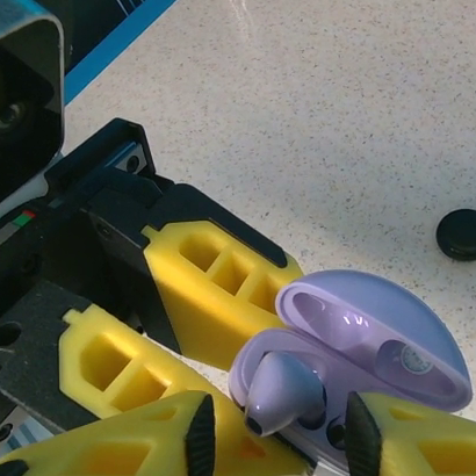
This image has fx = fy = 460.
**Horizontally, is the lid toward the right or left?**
right

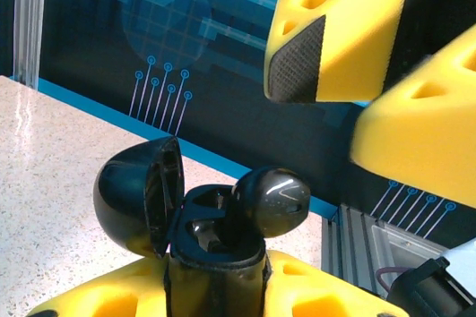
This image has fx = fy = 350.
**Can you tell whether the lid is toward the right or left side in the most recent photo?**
left

